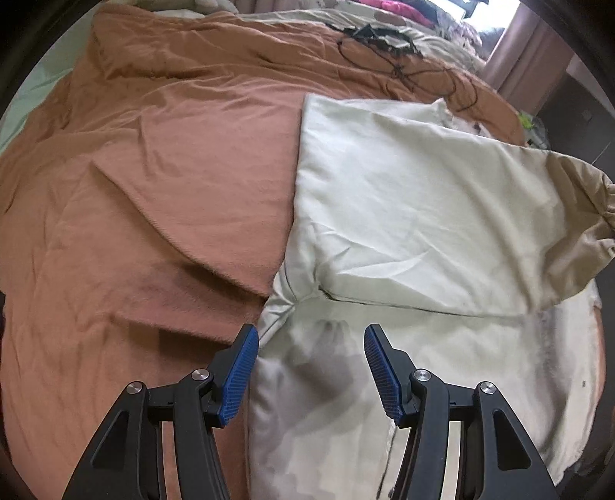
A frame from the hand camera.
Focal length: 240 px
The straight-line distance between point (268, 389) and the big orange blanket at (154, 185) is 21 centimetres.
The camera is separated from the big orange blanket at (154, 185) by 18 centimetres.
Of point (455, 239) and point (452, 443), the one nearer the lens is point (452, 443).
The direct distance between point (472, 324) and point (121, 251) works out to 31 centimetres.
